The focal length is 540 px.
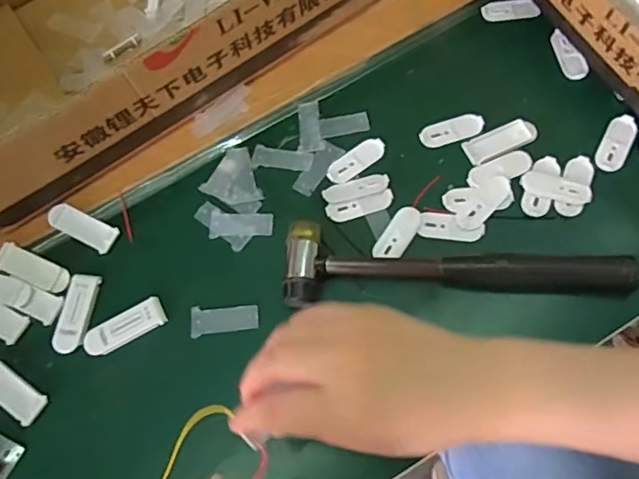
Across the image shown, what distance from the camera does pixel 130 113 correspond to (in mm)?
398

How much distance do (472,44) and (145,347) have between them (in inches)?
13.90

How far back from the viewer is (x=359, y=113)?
433mm

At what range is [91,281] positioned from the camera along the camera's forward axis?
0.405 meters

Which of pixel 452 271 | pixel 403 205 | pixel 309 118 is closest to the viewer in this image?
pixel 452 271

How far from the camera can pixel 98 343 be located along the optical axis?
1.273ft

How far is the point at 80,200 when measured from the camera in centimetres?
43.0

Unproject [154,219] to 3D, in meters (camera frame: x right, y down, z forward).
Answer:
(-0.127, -0.015, 0.423)

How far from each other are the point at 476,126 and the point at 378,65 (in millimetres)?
102

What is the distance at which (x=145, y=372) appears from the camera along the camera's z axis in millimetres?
381

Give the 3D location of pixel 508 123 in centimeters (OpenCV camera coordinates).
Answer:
(14.6, -8.9, 40.7)

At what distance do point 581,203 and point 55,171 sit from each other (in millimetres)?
383

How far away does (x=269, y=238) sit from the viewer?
404mm

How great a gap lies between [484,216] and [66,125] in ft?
0.980

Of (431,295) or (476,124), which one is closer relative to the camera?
(431,295)

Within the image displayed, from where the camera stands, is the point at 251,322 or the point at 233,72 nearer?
the point at 251,322

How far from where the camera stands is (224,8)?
14.71 inches

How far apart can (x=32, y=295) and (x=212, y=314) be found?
0.137 m

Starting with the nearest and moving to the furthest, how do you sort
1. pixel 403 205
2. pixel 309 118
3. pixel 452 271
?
pixel 452 271, pixel 403 205, pixel 309 118

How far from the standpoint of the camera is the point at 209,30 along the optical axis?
0.377m

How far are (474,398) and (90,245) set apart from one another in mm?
303

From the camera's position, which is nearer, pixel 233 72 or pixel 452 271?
pixel 452 271

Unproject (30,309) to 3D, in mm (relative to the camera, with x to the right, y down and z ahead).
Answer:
(-212, 52, 404)
